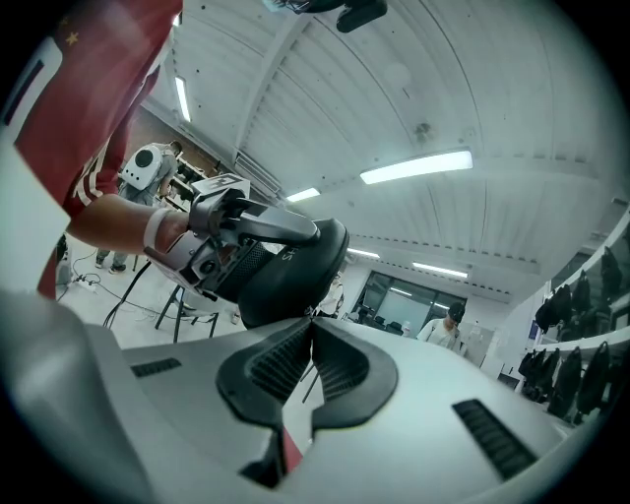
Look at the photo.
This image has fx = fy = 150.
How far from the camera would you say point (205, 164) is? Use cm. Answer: about 309 centimeters
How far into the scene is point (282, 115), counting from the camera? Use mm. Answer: about 1720 millimeters
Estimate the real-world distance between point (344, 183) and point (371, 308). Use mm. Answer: about 4071 millimeters
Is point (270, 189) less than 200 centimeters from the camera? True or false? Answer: false
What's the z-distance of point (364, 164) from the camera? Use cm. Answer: about 191 centimeters
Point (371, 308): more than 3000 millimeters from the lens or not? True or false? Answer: true
